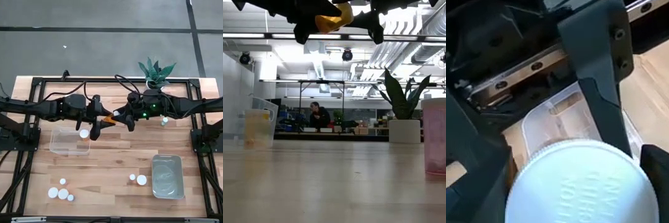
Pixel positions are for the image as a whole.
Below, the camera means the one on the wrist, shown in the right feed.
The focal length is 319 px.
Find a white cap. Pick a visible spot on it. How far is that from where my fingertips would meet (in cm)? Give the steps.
Where the fingertips would meet: at (581, 158), depth ≈ 10.9 cm
White cap: at (580, 208), depth ≈ 8.9 cm
Forward = object depth - fingertip depth = 8.9 - 10.9 = -2.0 cm
Right of the fingertips ≈ -0.2 cm
Down from the fingertips ≈ 1.1 cm
Straight-line distance = √(forward² + right² + down²) = √((-2.0)² + (-0.2)² + 1.1²) = 2.3 cm
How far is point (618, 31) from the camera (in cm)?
14.4
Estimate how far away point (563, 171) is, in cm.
8.9
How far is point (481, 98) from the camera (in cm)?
16.7
